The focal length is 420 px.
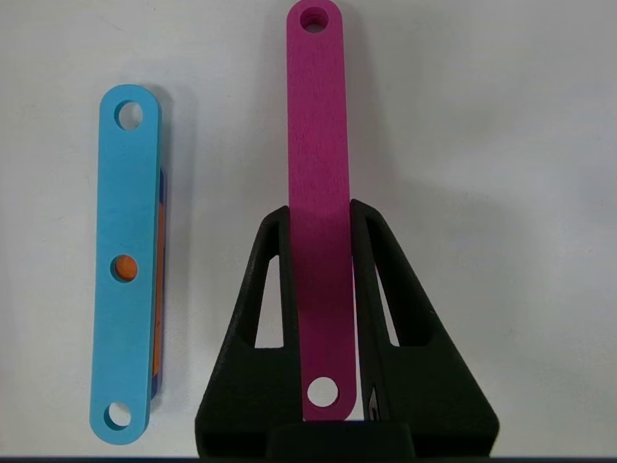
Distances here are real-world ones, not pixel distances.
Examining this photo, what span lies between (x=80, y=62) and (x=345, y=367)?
13.7 centimetres

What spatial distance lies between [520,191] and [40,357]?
18.0 cm

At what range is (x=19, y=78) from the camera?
145 millimetres

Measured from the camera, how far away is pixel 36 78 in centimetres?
14.5

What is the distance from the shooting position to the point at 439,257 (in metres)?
0.142

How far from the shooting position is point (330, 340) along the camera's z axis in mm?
121

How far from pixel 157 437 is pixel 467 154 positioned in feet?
0.485

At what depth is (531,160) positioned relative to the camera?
140 millimetres

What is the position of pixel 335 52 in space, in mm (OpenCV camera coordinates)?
(8, -54, 128)

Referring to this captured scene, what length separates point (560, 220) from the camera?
0.140 metres

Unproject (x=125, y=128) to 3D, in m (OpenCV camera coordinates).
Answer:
(-0.061, -0.034, 0.137)

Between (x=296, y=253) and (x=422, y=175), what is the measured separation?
5.2cm

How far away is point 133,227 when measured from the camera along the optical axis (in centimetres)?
13.4

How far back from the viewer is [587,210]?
0.140 meters

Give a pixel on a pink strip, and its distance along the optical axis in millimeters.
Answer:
(315, 116), 127 millimeters
